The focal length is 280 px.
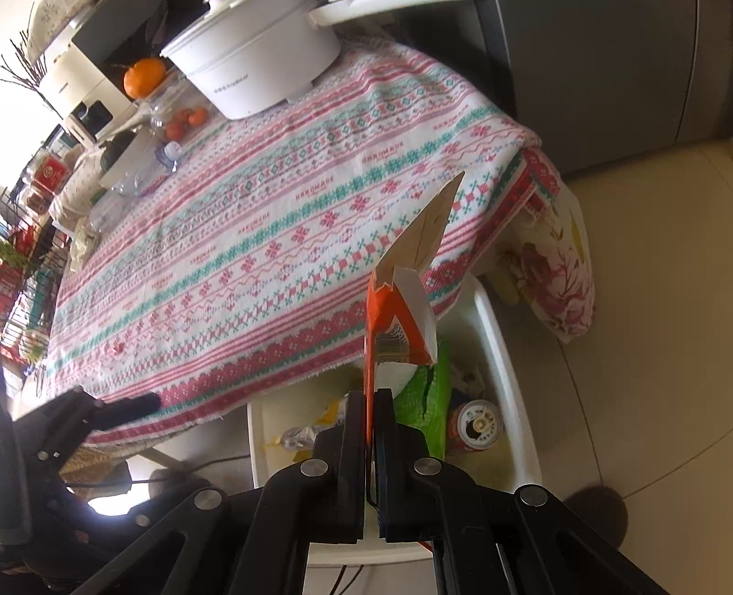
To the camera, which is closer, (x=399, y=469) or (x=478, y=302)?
(x=399, y=469)

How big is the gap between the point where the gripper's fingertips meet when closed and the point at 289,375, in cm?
14.0

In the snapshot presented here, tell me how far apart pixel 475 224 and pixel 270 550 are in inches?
8.63

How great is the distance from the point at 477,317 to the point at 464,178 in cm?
11.8

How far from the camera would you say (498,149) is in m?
0.206

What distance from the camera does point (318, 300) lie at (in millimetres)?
242

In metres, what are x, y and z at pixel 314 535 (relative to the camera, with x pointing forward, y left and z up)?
(0.061, 0.012, -0.059)

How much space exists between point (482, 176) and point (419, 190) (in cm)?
5.2

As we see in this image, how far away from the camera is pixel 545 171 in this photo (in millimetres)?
214

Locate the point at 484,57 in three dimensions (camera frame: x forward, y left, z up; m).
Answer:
(0.324, -0.182, 0.368)

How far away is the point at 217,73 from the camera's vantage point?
1.023 ft

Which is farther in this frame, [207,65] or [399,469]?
[207,65]

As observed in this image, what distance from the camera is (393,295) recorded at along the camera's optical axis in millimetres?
103

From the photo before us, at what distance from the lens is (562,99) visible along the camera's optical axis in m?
0.335

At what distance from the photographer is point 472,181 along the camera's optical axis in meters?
0.210

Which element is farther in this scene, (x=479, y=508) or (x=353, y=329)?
(x=353, y=329)

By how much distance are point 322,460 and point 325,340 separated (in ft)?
0.564

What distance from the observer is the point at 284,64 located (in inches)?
12.69

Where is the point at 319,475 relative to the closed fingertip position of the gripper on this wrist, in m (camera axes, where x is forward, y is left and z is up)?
(-0.059, 0.012, -0.008)

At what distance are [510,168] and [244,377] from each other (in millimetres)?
281

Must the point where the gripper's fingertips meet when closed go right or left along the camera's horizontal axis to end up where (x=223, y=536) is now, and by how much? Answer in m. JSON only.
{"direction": "left", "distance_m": 0.034}

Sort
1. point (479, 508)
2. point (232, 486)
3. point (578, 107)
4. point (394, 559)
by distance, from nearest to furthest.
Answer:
1. point (479, 508)
2. point (394, 559)
3. point (578, 107)
4. point (232, 486)

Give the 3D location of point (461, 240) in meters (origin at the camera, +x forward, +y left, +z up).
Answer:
(0.214, -0.072, 0.046)

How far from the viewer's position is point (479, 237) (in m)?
0.212

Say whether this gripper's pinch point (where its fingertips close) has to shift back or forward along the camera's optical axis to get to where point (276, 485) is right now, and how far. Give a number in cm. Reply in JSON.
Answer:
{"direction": "back", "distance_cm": 6.4}

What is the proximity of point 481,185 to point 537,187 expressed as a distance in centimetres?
6.4

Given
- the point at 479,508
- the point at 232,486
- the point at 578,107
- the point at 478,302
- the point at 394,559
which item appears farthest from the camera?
the point at 232,486
